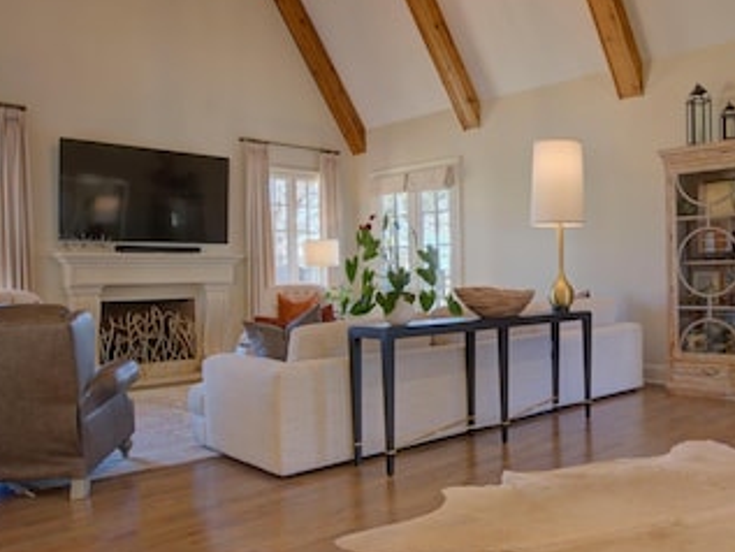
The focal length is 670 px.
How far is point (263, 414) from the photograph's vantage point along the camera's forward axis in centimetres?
354

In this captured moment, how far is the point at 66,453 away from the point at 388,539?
1.64 metres

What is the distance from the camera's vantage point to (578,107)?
6259 millimetres

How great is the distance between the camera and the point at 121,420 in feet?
12.6

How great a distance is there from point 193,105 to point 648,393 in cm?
565

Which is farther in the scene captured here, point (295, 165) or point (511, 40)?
point (295, 165)

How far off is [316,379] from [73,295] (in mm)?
4252

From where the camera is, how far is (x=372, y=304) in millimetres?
3624

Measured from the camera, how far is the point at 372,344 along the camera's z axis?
3724mm

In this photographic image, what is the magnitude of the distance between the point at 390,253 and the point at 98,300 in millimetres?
3189

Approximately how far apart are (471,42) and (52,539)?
227 inches

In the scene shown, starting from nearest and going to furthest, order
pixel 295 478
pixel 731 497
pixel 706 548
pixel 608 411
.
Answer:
pixel 706 548 < pixel 731 497 < pixel 295 478 < pixel 608 411

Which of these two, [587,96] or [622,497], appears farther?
[587,96]

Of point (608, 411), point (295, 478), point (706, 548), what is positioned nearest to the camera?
point (706, 548)

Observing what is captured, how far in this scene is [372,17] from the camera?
766cm

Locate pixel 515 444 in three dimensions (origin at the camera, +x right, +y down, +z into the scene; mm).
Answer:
(867, 969, 3782)

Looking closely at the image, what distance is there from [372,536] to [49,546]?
1.20m

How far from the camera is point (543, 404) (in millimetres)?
4480

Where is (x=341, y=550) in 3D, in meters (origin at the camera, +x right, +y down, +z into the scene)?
(-0.07, 0.98, 2.46)

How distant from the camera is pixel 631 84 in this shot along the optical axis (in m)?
5.67

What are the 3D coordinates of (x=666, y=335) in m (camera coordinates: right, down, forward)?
(2.54, 0.50, 5.33)

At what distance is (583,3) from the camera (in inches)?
226
